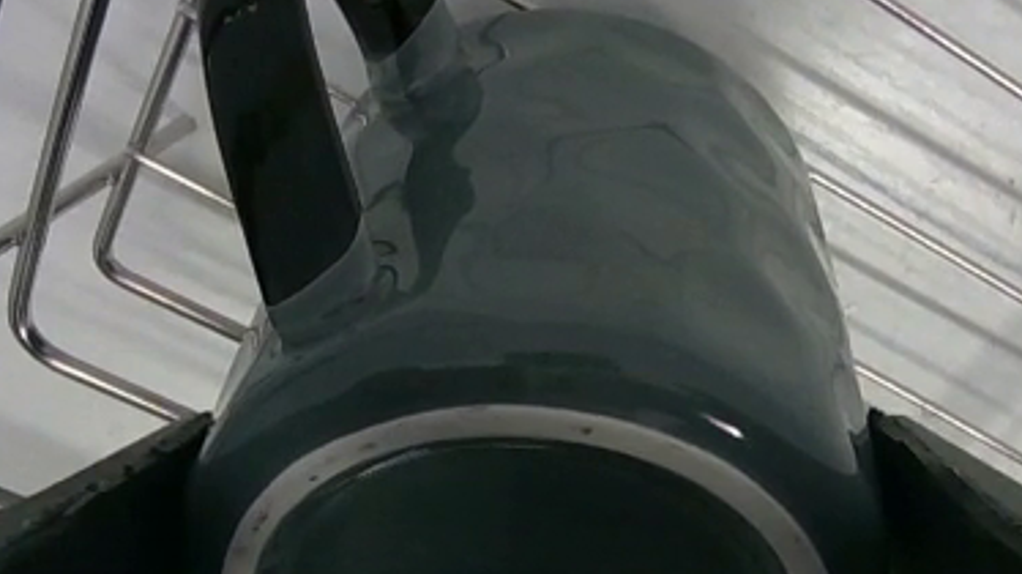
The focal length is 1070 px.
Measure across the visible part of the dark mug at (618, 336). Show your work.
Actual size ≈ 7.1 cm
Edges: (251, 332), (844, 339)
Apparent size = √((844 − 251)² + (339 − 332)²) = 593 px
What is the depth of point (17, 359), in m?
0.254
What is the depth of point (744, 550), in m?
0.112
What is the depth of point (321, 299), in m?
0.113
